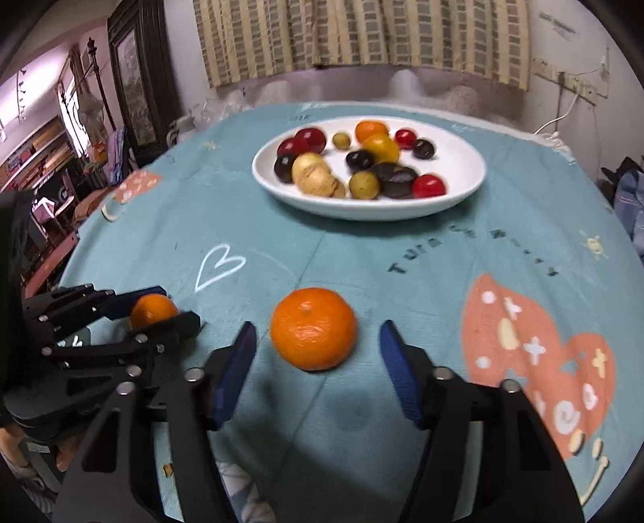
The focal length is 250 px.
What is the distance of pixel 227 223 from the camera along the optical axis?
0.23m

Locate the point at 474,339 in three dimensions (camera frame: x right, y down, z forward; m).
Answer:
(0.091, 0.045, 0.120)

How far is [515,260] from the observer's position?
0.494ft

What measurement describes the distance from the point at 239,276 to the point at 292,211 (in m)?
0.08

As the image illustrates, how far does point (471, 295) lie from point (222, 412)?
0.15m

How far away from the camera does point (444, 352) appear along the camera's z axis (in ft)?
0.39

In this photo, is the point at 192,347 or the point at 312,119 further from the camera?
the point at 312,119

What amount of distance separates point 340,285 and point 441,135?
0.26m

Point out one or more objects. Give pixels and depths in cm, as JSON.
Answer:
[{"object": "white oval plate", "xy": [362, 211], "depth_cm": 17.2}, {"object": "dimpled orange", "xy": [314, 328], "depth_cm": 11.0}]

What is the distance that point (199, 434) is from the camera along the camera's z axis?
4.7cm

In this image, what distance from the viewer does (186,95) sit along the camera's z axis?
45.51 inches

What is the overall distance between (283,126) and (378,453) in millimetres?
487

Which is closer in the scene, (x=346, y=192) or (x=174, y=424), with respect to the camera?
(x=174, y=424)

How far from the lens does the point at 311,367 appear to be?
0.11m

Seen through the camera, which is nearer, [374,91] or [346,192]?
[346,192]

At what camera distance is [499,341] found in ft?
0.36

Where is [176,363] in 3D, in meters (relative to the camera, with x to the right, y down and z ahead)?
(-0.095, 0.067, 0.135)

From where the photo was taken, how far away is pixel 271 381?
0.12 metres
